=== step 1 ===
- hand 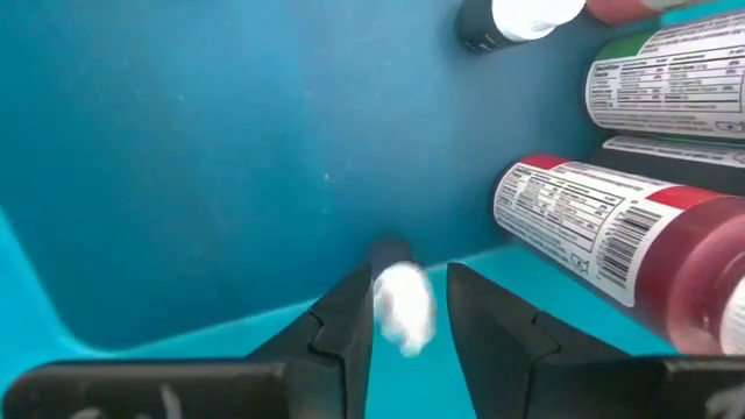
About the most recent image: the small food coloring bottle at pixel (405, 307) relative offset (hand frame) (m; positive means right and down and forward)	[-0.002, +0.005, -0.008]
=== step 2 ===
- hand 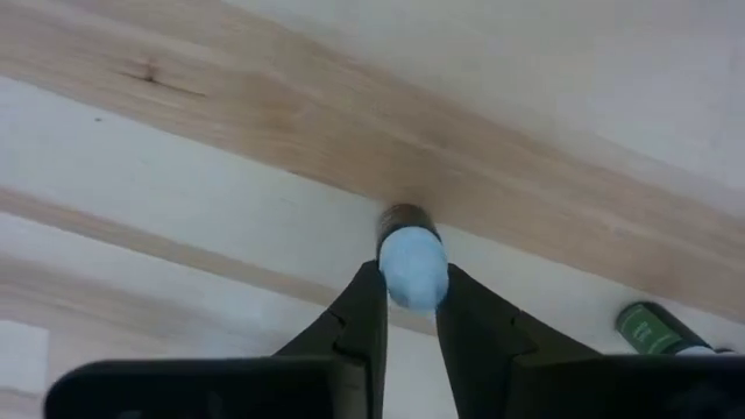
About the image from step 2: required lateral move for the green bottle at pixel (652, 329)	right
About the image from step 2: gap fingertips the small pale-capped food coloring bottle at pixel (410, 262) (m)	0.019
